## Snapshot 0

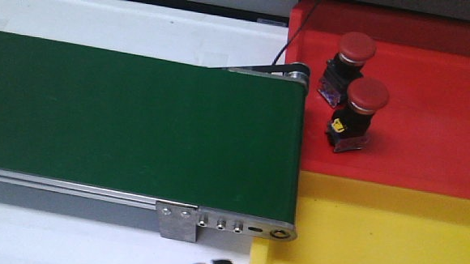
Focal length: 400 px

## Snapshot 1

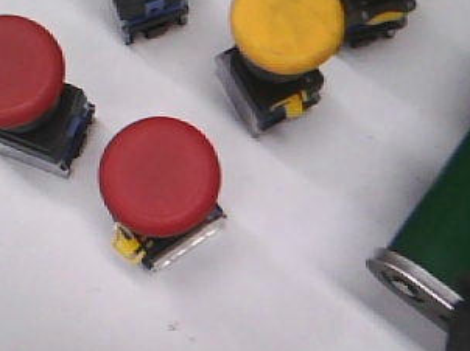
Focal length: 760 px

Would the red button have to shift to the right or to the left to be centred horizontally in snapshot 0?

left

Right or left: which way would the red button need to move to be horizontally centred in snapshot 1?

right

